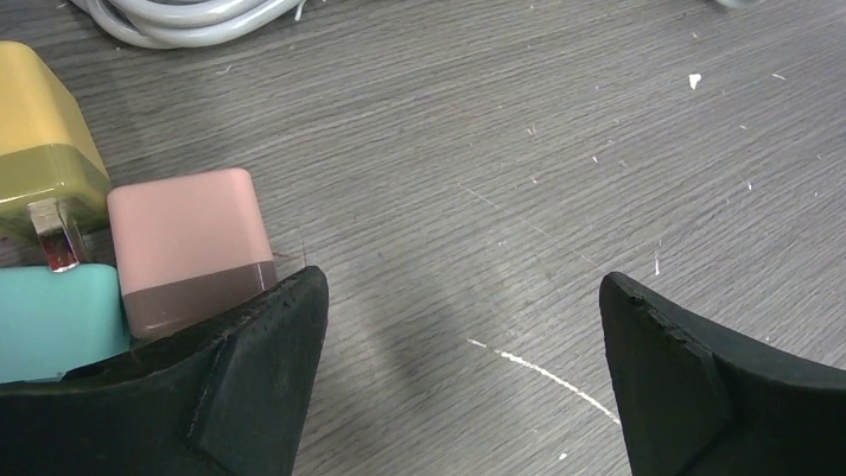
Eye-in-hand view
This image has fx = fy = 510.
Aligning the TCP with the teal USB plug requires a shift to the left.
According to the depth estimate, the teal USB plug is 0.13 m from the camera.
